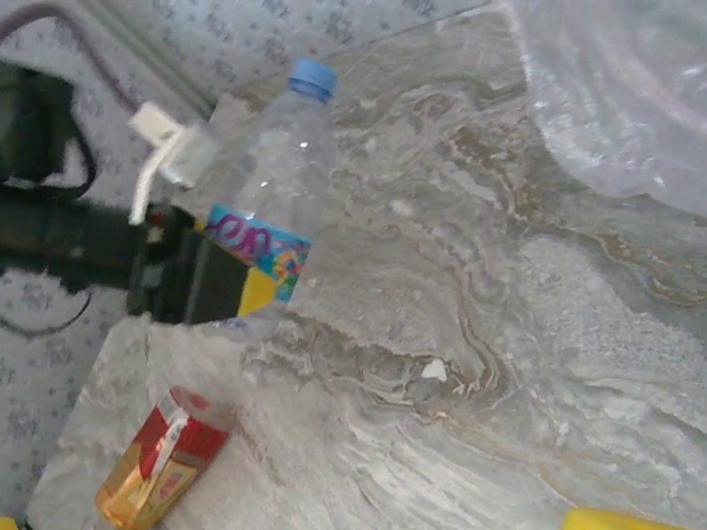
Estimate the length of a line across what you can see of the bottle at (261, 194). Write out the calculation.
Physical size: about 7.0 cm
Edges: (227, 180), (321, 219)
Size in pixels = sqrt((321 - 227)^2 + (219 - 180)^2) = 102 px
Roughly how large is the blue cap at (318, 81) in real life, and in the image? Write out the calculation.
Physical size: about 3.0 cm
Edges: (292, 71), (334, 87)
Size in pixels = sqrt((334 - 292)^2 + (87 - 71)^2) = 45 px
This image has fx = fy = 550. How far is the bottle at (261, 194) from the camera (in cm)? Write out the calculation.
Depth = focal length * physical size / size in pixels = 550 * 7.0 / 102 = 37.7 cm
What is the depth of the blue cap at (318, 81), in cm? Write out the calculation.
Depth = focal length * physical size / size in pixels = 550 * 3.0 / 45 = 36.7 cm
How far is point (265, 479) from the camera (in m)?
0.49
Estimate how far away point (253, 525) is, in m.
0.47
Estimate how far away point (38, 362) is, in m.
0.78
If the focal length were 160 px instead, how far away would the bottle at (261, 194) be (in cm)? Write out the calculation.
Depth = focal length * physical size / size in pixels = 160 * 7.0 / 102 = 11.0 cm
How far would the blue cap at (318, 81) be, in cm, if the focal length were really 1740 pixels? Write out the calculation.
Depth = focal length * physical size / size in pixels = 1740 * 3.0 / 45 = 116.0 cm
